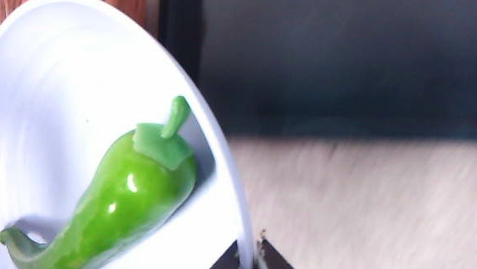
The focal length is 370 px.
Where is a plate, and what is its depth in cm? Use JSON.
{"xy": [72, 73], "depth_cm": 16.9}
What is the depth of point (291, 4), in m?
0.264
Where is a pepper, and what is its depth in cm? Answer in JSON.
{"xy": [145, 177], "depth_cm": 12.6}
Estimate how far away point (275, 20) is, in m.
0.270
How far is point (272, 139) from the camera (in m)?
0.275
